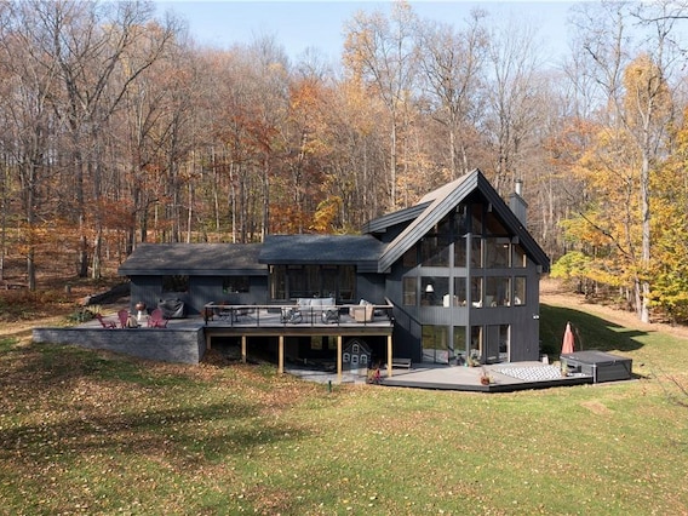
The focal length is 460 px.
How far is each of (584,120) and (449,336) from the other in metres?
27.8

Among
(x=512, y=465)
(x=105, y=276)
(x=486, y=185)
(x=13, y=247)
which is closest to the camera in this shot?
(x=512, y=465)

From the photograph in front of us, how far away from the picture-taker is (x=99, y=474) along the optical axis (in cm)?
843

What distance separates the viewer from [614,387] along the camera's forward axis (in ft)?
51.6

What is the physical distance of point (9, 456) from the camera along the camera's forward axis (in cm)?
885

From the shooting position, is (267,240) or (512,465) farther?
(267,240)

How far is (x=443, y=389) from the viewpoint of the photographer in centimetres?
1537

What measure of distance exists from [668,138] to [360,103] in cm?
2105

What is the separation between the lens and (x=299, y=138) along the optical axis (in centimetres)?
3575

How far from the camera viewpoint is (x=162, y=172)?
1264 inches

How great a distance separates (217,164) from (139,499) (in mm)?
30085

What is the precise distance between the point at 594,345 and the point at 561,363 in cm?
574

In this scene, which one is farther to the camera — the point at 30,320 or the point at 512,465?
the point at 30,320

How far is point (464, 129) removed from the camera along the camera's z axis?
3491 centimetres

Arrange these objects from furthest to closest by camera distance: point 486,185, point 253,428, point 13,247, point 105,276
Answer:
1. point 105,276
2. point 13,247
3. point 486,185
4. point 253,428

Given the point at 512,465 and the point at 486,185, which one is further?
the point at 486,185

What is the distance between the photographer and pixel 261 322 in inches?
677

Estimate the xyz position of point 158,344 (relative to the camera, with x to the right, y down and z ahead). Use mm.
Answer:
(-6203, 2894, 15652)

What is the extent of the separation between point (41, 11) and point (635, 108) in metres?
36.3

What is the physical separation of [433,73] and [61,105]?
80.8 feet

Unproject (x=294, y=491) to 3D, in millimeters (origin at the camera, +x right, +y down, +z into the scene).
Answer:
(-863, 4127, 8212)

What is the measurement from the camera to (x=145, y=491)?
26.2 ft

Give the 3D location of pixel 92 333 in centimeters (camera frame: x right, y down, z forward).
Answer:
(-831, 251, 1558)
